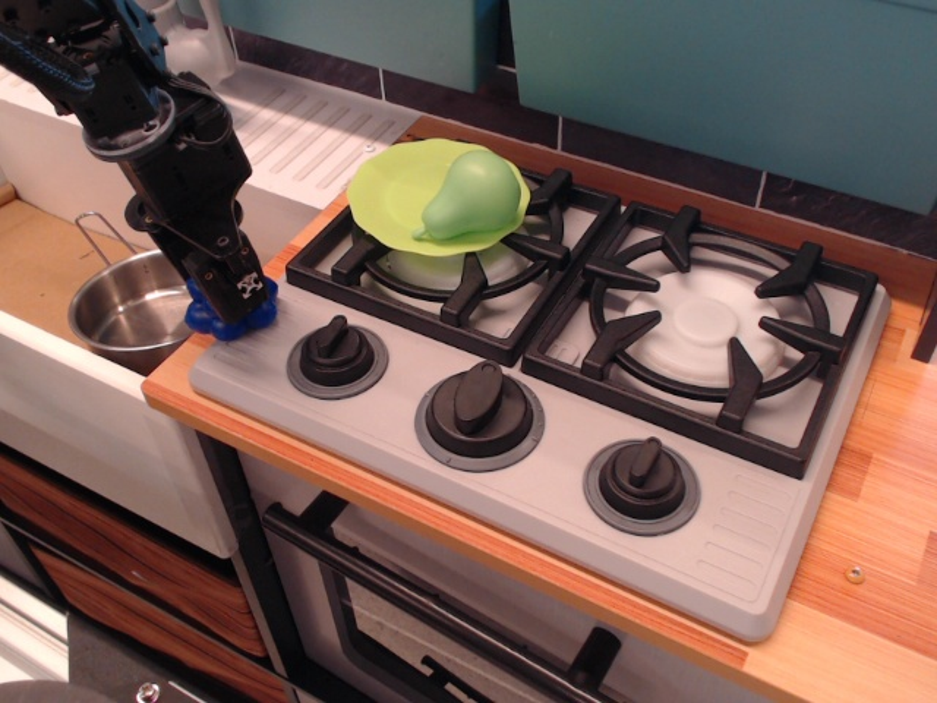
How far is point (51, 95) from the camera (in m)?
0.341
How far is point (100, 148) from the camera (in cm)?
35.9
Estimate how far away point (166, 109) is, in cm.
36.7
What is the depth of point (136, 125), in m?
0.356
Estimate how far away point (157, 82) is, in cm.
35.7
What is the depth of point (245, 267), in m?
0.391
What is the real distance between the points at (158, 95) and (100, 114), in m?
0.031
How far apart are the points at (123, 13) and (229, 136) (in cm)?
7.6
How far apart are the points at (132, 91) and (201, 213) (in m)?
0.066
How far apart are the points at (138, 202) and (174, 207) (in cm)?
4.9
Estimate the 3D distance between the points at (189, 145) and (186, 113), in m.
0.014
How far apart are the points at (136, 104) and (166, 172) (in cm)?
3.4
